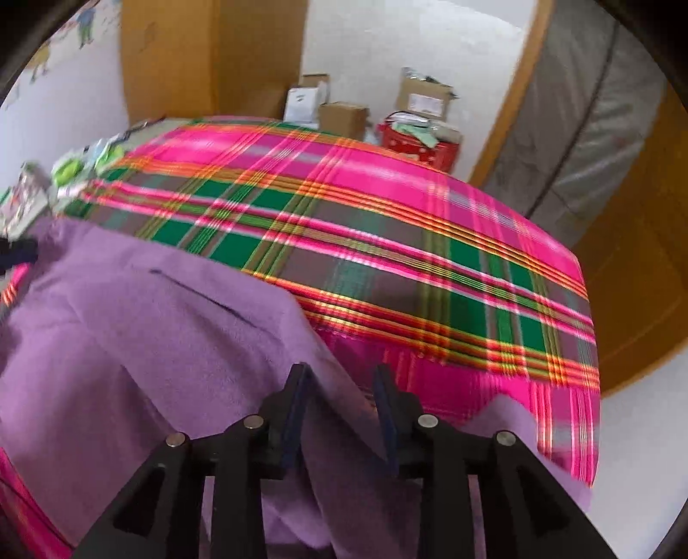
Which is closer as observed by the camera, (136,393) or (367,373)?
(136,393)

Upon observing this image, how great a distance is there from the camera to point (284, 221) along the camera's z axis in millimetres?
231

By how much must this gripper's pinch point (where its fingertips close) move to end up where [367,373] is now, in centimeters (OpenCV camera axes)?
(1.6, 0.9, 3.5)

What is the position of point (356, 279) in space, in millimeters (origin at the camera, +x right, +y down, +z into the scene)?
(12, -17, 204)

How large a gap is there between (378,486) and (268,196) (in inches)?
10.31

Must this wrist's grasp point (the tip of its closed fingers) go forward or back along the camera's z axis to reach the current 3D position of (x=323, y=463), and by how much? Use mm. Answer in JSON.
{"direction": "back", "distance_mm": 22}

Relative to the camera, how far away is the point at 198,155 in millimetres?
291

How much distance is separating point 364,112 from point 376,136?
0.498 feet

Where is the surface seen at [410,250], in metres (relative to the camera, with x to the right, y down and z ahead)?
(0.063, -0.047, 0.232)

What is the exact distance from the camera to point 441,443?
6.6cm

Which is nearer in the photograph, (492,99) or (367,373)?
(367,373)

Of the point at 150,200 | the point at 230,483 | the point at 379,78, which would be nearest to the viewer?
the point at 230,483

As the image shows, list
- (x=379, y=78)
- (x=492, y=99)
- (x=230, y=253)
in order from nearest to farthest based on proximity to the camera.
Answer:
(x=230, y=253)
(x=492, y=99)
(x=379, y=78)

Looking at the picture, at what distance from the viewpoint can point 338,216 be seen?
24.3 centimetres

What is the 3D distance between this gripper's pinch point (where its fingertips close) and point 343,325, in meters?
0.055

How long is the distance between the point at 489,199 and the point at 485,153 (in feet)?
2.865

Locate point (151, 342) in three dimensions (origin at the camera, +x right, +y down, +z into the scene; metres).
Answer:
(-0.109, 0.023, 0.123)

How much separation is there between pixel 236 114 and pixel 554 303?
1.153 metres

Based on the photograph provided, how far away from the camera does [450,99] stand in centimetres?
78.4

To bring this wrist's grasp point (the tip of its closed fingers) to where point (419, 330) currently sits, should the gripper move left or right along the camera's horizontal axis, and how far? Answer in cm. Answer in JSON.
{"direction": "right", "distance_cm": 5.6}

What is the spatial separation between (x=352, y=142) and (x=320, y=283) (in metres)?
0.274

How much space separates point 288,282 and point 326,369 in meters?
0.087

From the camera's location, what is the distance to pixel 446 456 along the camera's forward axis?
61 millimetres

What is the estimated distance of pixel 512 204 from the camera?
4.059 ft

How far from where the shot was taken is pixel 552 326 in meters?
0.211

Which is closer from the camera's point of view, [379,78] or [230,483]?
[230,483]

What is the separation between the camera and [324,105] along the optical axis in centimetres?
84.3
